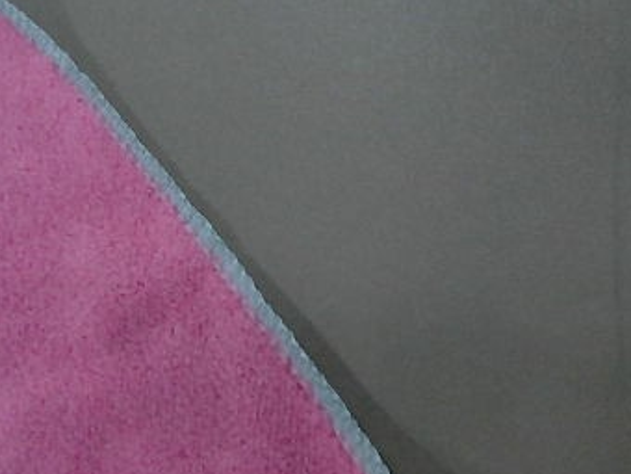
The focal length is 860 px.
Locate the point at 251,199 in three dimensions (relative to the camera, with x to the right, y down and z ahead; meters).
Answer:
(-0.016, -0.009, 0.219)

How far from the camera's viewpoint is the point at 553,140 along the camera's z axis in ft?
0.627

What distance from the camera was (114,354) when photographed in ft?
0.727

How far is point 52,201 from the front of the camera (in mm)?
239

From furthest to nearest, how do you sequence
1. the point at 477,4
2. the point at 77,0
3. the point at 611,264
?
the point at 77,0 → the point at 477,4 → the point at 611,264

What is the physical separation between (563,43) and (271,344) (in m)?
0.097

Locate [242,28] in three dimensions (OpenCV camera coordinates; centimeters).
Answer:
(-2.0, -5.6, 22.8)

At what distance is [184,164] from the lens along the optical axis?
0.750 feet

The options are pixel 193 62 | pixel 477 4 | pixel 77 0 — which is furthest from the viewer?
pixel 77 0

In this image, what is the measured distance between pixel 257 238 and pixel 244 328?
0.076ft

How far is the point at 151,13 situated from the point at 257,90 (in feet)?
0.142

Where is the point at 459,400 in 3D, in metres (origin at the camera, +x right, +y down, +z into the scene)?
(0.032, 0.036, 0.190)

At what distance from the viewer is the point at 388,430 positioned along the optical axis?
195 mm

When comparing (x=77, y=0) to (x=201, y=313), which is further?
(x=77, y=0)

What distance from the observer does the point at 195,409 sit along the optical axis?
0.209 metres

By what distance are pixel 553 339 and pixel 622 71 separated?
0.060m

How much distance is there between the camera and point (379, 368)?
19.8 centimetres

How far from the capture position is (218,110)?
0.227m

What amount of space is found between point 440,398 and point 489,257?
1.31 inches

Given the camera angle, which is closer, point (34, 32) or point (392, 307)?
point (392, 307)

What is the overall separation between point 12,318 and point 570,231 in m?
0.150

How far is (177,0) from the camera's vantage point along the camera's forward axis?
0.238 meters

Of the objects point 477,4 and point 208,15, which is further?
point 208,15
